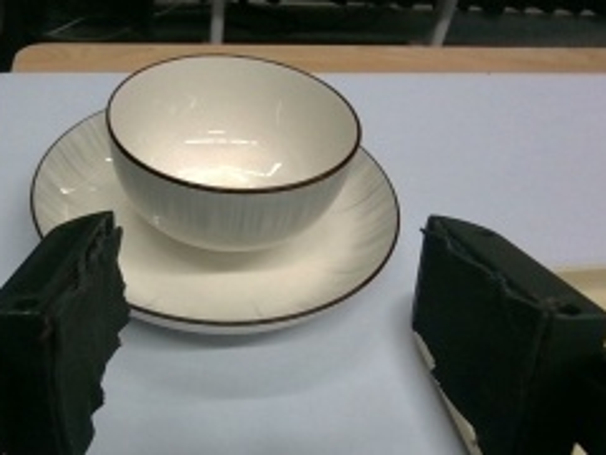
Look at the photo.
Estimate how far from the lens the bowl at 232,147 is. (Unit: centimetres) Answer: 30.8 centimetres
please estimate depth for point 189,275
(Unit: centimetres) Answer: 25.5 centimetres
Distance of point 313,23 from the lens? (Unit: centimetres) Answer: 206.2 centimetres
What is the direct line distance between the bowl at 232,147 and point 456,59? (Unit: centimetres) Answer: 33.1 centimetres
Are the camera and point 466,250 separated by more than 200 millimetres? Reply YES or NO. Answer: NO
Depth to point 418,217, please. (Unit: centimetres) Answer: 32.8 centimetres
